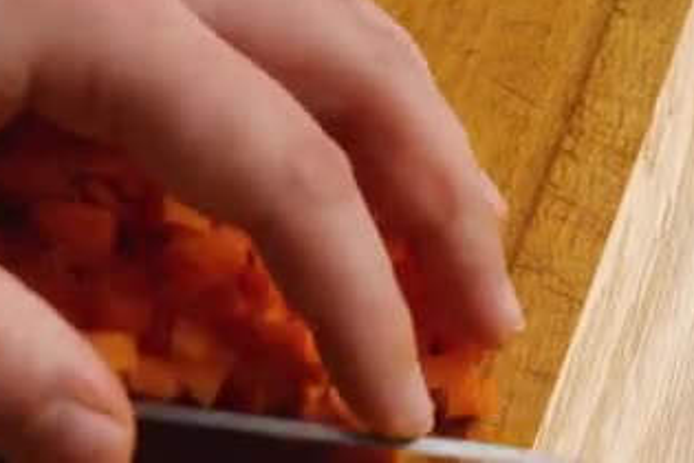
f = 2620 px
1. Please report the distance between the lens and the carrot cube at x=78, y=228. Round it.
44 centimeters.
